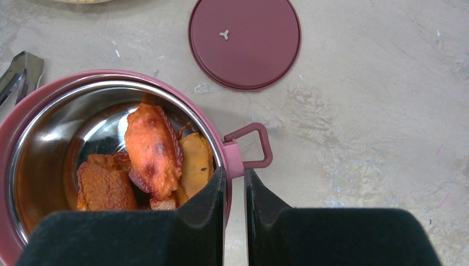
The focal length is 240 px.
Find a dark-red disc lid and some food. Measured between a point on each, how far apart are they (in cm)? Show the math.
Dark-red disc lid: at (245, 35), depth ≈ 31.4 cm
Food: at (154, 149), depth ≈ 16.5 cm
Difference in the image plane ≈ 15.5 cm
Depth difference = 31.4 - 16.5 = 14.9 cm
Total distance = √(difference in the image plane² + depth difference²) = √(15.5² + 14.9²) = 21.5 cm
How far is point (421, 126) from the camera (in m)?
0.338
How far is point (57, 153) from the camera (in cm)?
17.2
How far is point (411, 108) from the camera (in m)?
0.338
